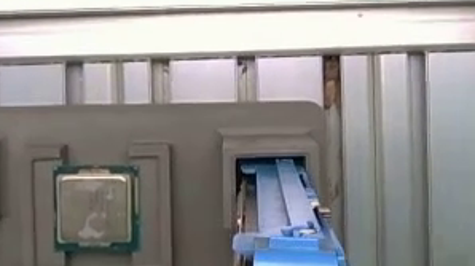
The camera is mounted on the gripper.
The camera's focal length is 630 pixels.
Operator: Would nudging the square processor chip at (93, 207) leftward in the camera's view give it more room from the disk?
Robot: yes
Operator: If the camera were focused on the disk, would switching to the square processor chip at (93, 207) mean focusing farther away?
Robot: yes
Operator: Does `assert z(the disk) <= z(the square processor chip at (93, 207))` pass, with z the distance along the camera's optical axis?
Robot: yes
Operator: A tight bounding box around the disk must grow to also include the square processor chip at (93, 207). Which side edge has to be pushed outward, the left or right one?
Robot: left
